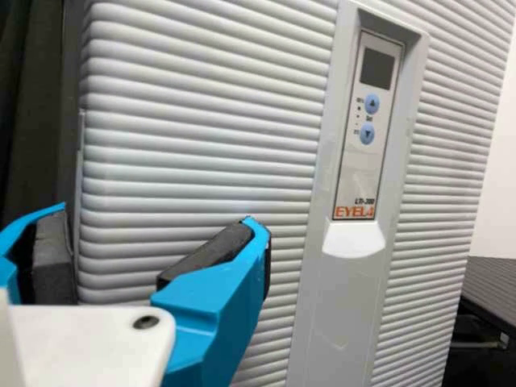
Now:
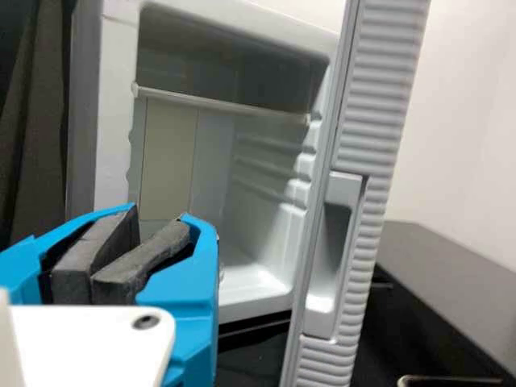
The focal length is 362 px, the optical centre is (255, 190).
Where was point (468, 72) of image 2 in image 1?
out of view
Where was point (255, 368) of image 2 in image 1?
out of view
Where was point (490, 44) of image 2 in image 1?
out of view
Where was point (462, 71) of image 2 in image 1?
out of view
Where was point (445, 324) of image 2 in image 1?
out of view
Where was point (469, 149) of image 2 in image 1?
out of view
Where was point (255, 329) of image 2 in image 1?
out of view
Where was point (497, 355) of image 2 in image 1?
out of view
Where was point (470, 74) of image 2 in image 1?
out of view
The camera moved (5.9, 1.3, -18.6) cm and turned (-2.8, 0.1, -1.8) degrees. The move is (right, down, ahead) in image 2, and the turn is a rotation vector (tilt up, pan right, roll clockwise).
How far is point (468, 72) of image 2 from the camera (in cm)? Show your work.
Same point in image 1: out of view, so can't triangulate
Depth ≈ 85.5 cm
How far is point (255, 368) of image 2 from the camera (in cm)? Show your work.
Same point in image 1: out of view, so can't triangulate
Depth ≈ 45.5 cm
